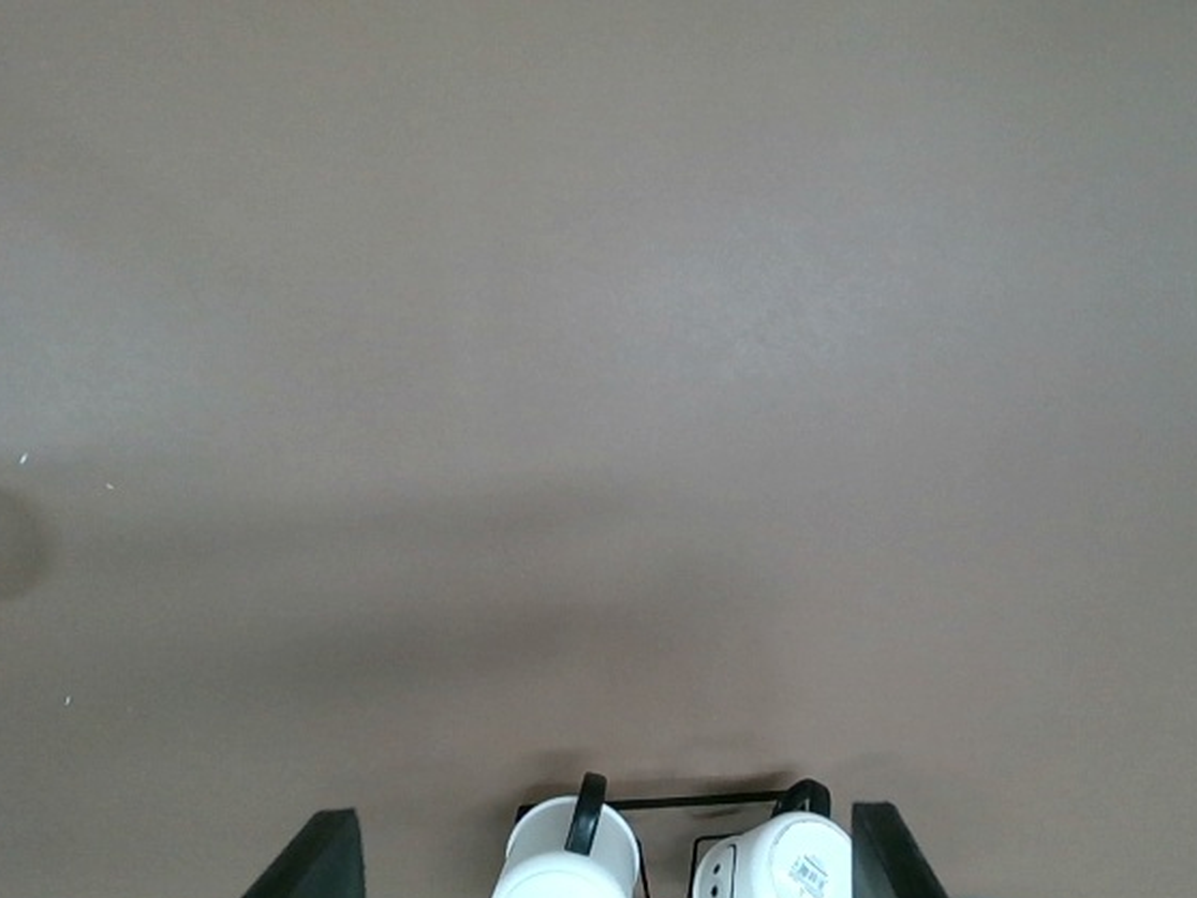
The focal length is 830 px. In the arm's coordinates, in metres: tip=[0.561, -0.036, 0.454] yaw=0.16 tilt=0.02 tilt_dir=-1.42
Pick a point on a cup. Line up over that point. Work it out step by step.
Cup: at (565, 888)
Where the gripper would land: (643, 516)
Error right in the image ≈ -0.046 m
Error up in the image ≈ -0.205 m
Image right, in the arm's axes = (cos(yaw), sin(yaw)) = (cos(0.16), sin(0.16)) = (0.987, 0.159)
Image up, in the arm's axes = (-sin(yaw), cos(yaw)) = (-0.159, 0.987)
Move = error right · image right + error up · image up = -0.046 · (0.987, 0.159) + (-0.205) · (-0.159, 0.987) = (-0.013, -0.210) m
Goal = tip + move = (0.561, -0.036) + (-0.013, -0.210) = (0.548, -0.246) m
Length of the move = √((-0.013)² + (-0.210)²) = 0.210 m
Lined up to begin with (within 0.02 m)? 0.210 ≥ 0.02, so no
